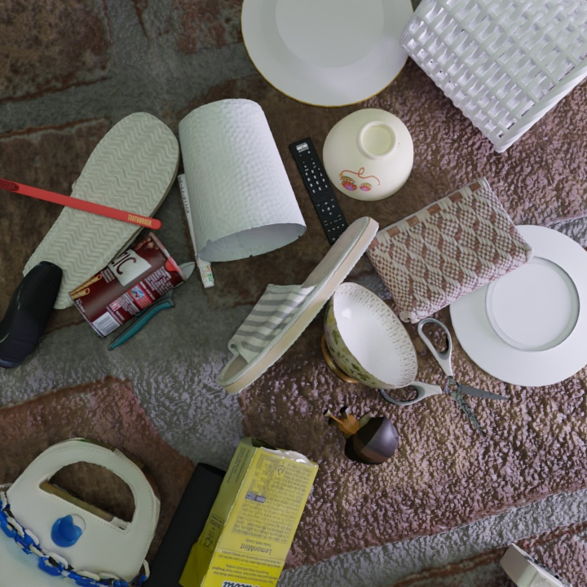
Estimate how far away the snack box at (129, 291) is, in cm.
88.3
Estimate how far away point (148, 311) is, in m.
0.916
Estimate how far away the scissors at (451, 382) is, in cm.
94.0
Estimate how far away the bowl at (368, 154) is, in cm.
93.3
